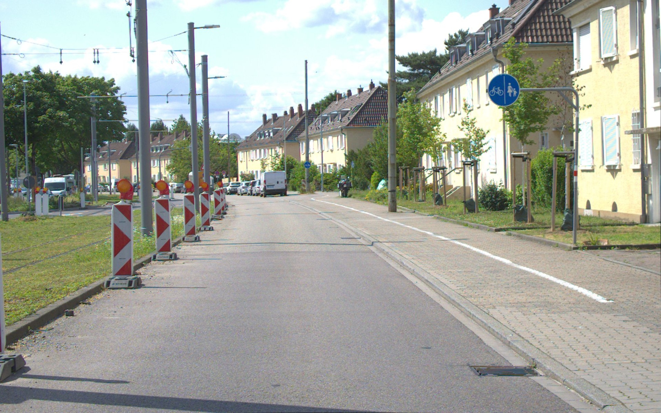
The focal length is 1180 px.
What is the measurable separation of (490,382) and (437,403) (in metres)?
0.92

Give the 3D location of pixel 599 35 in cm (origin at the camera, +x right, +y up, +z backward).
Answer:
(801, 491, -3490)

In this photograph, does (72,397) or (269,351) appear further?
(269,351)

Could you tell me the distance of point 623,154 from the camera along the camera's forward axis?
31.8 metres

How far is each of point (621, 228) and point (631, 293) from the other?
12.9m

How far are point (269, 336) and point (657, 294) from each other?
5217 mm

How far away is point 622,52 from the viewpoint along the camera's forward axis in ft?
104

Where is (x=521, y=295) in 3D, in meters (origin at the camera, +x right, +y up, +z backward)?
(2.36, -1.13, -14.40)

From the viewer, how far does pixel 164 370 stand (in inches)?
375

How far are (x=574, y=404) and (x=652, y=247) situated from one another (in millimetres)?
13798

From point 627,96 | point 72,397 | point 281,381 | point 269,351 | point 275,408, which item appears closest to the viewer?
point 275,408

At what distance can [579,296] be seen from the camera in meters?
14.2

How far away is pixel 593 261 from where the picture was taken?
1907 cm

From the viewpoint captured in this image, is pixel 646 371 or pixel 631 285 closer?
pixel 646 371

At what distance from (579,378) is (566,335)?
222cm

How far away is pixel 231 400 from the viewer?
8044 mm

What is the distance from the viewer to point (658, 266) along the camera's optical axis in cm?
1765

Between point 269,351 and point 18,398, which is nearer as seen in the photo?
point 18,398

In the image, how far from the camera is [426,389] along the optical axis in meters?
8.59

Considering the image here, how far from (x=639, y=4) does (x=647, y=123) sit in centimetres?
304

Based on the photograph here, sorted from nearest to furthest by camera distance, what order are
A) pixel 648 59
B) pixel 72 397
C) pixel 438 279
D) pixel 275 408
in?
pixel 275 408 → pixel 72 397 → pixel 438 279 → pixel 648 59

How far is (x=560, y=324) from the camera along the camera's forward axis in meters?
11.8

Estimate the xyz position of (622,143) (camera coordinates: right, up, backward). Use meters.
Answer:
(7.93, 1.59, -31.80)
